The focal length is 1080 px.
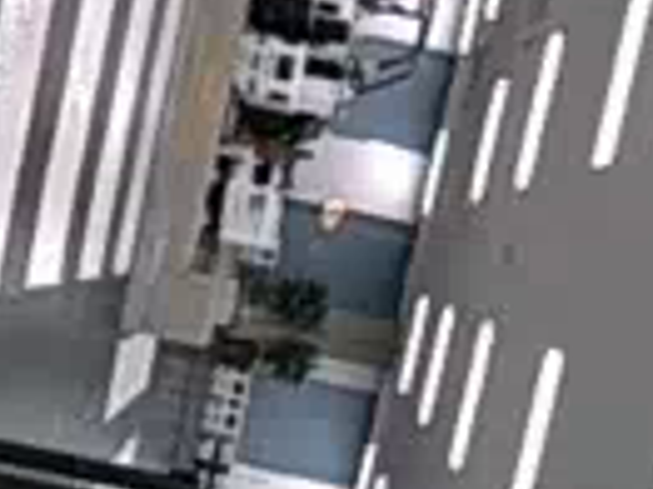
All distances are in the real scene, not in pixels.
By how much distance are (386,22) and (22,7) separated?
9976 mm

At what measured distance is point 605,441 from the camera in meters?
5.284

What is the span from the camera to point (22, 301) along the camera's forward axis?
4045 mm

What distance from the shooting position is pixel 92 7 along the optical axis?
4195mm

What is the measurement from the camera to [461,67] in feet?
41.861

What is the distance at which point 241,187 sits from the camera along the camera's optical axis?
30.257 feet

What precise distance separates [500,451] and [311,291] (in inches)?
225.37

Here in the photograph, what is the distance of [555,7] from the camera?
9.041 metres

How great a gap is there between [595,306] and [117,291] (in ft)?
8.869

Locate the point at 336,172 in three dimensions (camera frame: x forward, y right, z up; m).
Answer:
(12.954, 0.096, 0.828)

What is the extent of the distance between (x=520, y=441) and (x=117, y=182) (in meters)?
3.105

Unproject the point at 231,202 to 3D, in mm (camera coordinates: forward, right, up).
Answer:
(9218, -816, 344)

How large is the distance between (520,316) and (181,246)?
8.067ft

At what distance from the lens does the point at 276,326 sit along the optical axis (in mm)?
12802

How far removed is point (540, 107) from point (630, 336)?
357.3cm

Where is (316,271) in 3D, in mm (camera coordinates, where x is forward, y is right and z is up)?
(12920, -138, -347)

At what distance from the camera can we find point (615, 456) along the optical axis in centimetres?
512.3

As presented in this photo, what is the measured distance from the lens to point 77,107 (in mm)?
4337
